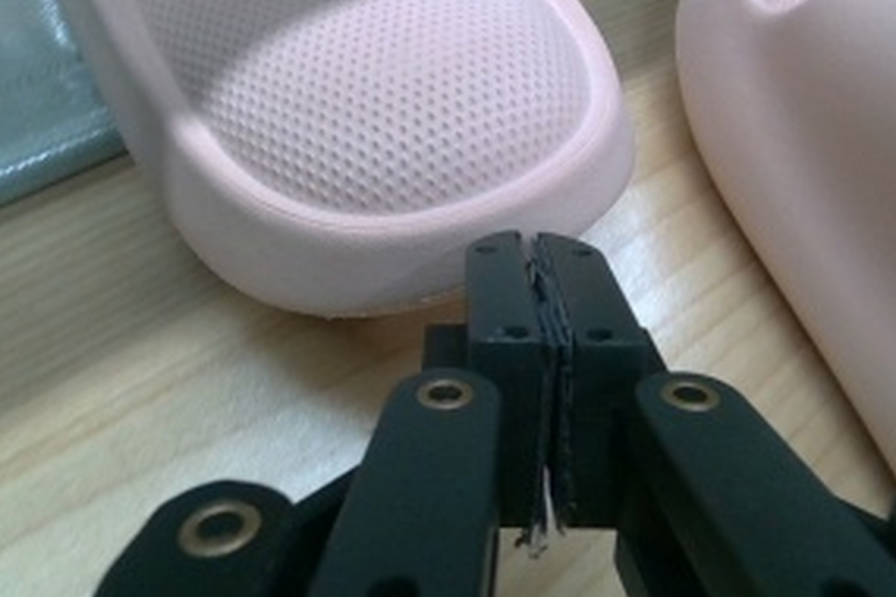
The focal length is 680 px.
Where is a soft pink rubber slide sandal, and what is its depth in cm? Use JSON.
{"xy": [356, 76], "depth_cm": 11.4}
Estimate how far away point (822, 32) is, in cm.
13.1
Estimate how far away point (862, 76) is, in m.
0.12
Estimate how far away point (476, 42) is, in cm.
12.0
